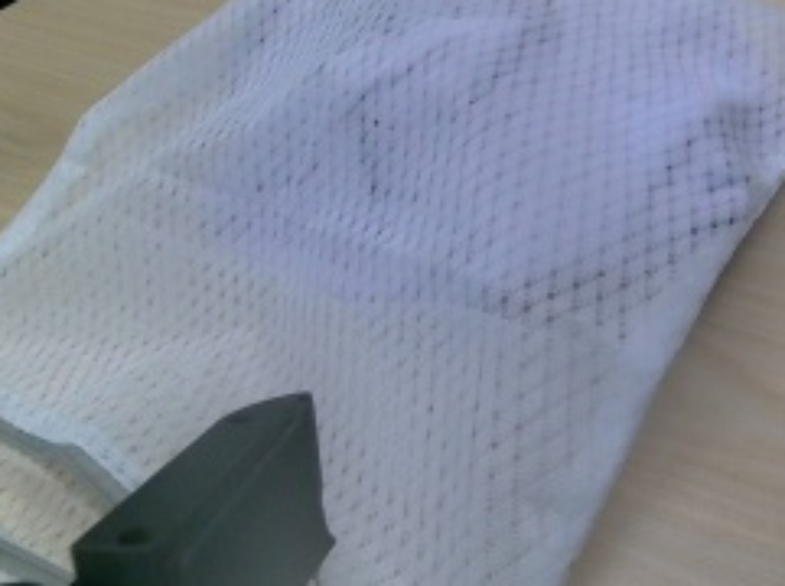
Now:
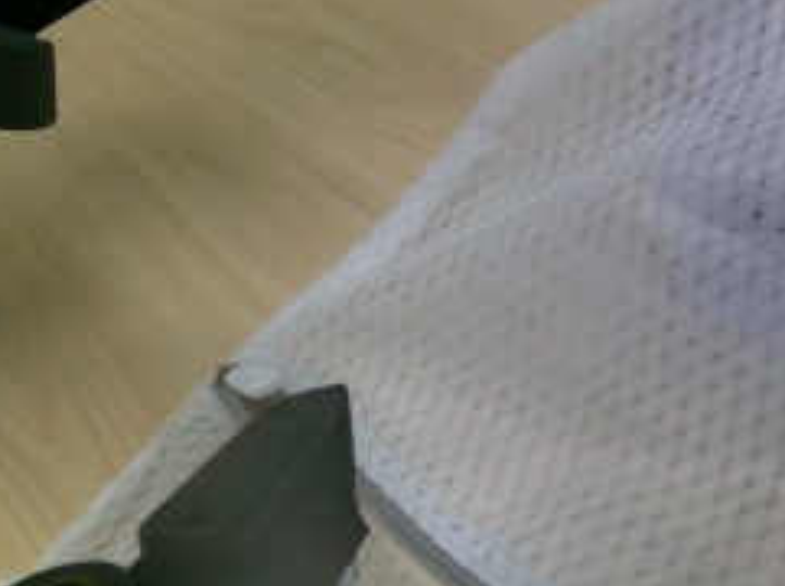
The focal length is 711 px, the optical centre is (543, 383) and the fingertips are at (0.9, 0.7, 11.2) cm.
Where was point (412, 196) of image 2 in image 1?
[23, 215]
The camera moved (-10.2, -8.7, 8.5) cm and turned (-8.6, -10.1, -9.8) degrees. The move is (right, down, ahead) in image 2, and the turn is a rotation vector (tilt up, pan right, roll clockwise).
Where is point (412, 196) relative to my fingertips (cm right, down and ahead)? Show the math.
Same point in image 1: (23, 215)
Lens distortion: small
Corrected for the turn = (23, 215) rotated by (8.6, 10.1, 9.8) degrees = (215, 48)
Parallax in x = 215 - 412 = -197 px
Pixels from centre = 215 - 543 = -328 px
Depth = (focal length · move right - pixels from centre · move ahead) / parallax = (711 · (-10.2) - (-328) · 8.5) / (-197) = (-7252.2 - (-2788)) / (-197) = -4464.2 / (-197) = 22.7 cm
Right of the camera = (x - centre x) · depth / focal length = (412 - 543) · 22.7 / 711 = -4.2 cm
Down from the camera = (y - centre y) · depth / focal length = (196 - 383) · 22.7 / 711 = -6.0 cm
Offset = (right, down, depth) - fingertips = (-4.2, -6.0, 22.7) - (0.9, 0.7, 11.2) = (-5.1, -6.7, 11.5) cm
Between the fingers? no
